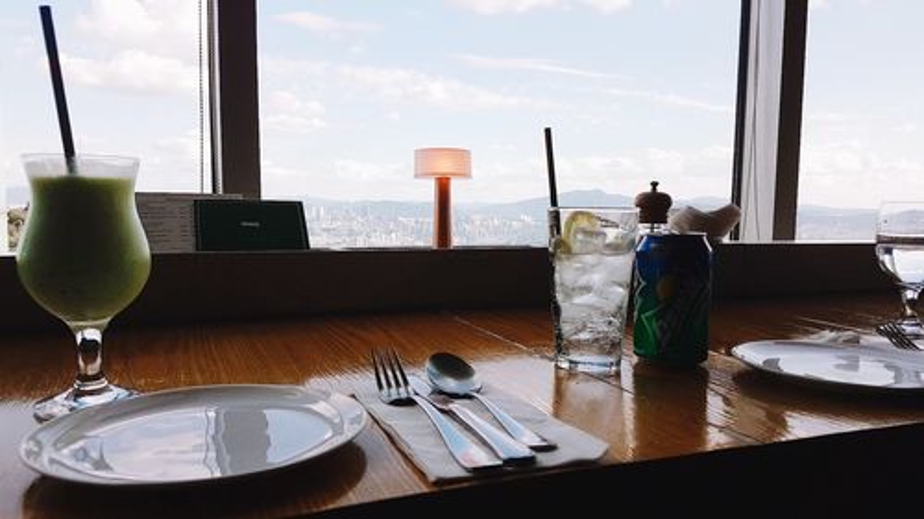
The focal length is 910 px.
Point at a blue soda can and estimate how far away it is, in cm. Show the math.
Position in the image: (673, 298)
Opposite edges: (671, 362), (675, 235)
Apparent span = sqrt((675 - 671)**2 + (362 - 235)**2) = 127 px
Real span ~ 10.9 cm
Depth = focal length * real span / apparent span = 910 * 10.9 / 127 = 78.1 cm
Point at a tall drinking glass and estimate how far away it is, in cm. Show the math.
Position in the image: (84, 259)
Opposite edges: (82, 156), (84, 407)
Apparent span = sqrt((84 - 82)**2 + (407 - 156)**2) = 251 px
Real span ~ 19.1 cm
Depth = focal length * real span / apparent span = 910 * 19.1 / 251 = 69.2 cm
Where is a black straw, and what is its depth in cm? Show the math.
Position in the image: (58, 84)
Opposite edges: (45, 6), (72, 170)
Apparent span = sqrt((72 - 45)**2 + (170 - 6)**2) = 166 px
Real span ~ 13.8 cm
Depth = focal length * real span / apparent span = 910 * 13.8 / 166 = 75.7 cm
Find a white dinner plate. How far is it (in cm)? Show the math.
Position in the image: (194, 436)
Opposite edges: (21, 455), (364, 418)
Apparent span = sqrt((364 - 21)**2 + (455 - 418)**2) = 345 px
Real span ~ 21.9 cm
Depth = focal length * real span / apparent span = 910 * 21.9 / 345 = 57.8 cm
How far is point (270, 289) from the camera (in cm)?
105.9
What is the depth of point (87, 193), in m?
0.695
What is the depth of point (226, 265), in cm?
103.1
